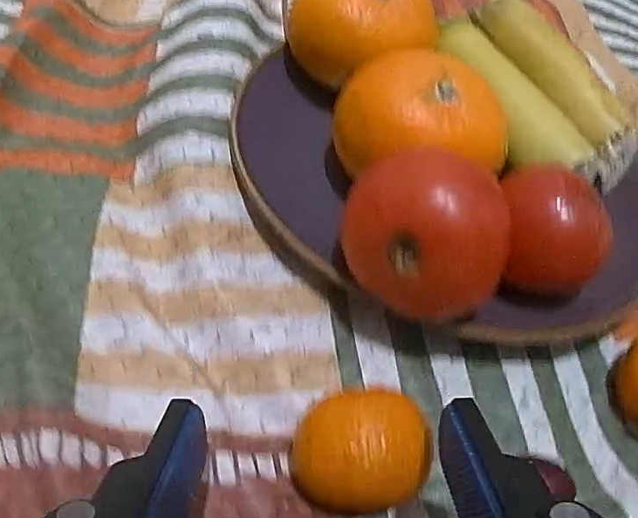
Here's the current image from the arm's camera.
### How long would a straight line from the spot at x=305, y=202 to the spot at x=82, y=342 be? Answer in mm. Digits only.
88

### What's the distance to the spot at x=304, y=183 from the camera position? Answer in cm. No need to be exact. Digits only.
19

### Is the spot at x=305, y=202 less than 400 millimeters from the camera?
Yes

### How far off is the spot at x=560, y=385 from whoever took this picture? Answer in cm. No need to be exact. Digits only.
17

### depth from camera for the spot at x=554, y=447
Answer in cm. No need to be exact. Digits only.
15

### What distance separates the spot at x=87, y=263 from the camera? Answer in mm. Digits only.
169

